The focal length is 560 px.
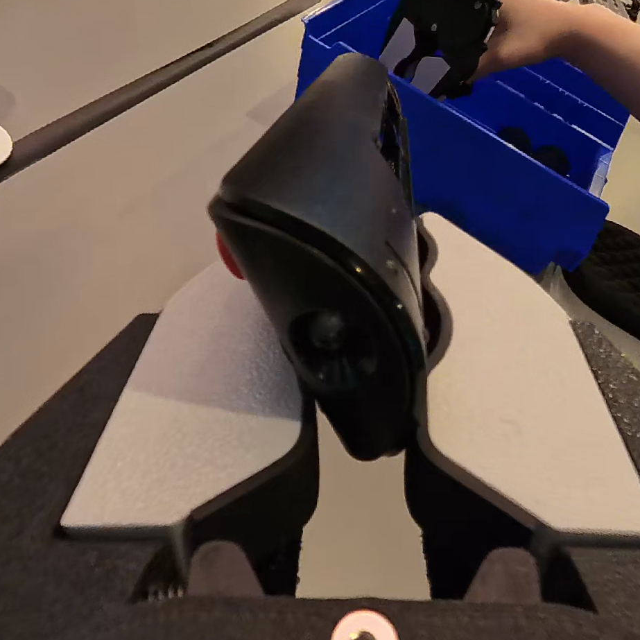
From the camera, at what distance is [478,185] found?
1.446ft

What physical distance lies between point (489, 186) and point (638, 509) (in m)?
0.41

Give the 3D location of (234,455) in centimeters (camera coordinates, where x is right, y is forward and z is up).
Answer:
(-1.0, 7.4, -1.6)

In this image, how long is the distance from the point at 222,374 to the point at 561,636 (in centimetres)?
5.3

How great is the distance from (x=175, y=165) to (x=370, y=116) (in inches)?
14.42

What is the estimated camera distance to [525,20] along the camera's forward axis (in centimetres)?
43.6

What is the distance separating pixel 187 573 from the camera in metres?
0.07

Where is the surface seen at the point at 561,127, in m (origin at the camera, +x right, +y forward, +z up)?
(0.259, 0.555, 0.209)

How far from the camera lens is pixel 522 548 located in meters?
0.07

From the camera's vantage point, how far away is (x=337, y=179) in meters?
0.07

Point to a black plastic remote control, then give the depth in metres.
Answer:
[331,268], 0.063 metres

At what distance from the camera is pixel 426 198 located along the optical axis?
48.2 centimetres

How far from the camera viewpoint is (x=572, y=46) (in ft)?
1.42

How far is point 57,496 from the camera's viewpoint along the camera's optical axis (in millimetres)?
71
